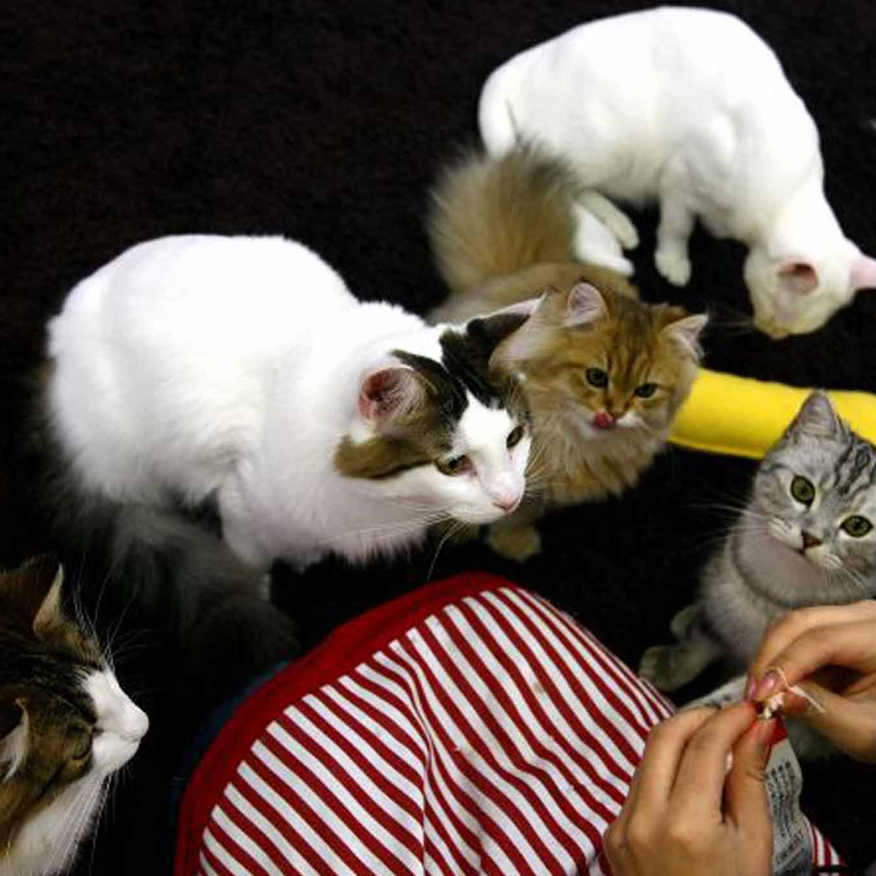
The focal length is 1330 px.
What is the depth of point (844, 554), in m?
0.923
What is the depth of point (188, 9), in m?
1.238
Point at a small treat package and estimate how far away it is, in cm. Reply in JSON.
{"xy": [786, 830], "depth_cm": 72.5}
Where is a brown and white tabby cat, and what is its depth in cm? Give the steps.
Pixel: (567, 338)
Endpoints: (484, 156), (622, 488)
Apparent size = sqrt((622 - 484)**2 + (488 - 156)**2) = 360 px
Actual size ~ 28.2 cm
Distance = focal length * actual size / apparent size = 1330 * 28.2 / 360 = 104.2 cm
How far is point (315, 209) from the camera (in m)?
1.199
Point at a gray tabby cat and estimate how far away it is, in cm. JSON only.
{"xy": [815, 553], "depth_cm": 91.6}
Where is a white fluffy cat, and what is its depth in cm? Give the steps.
Pixel: (279, 401)
Endpoints: (49, 353), (524, 457)
Apparent size = sqrt((524 - 49)**2 + (457 - 353)**2) = 486 px
Actual size ~ 34.5 cm
Distance = focal length * actual size / apparent size = 1330 * 34.5 / 486 = 94.4 cm
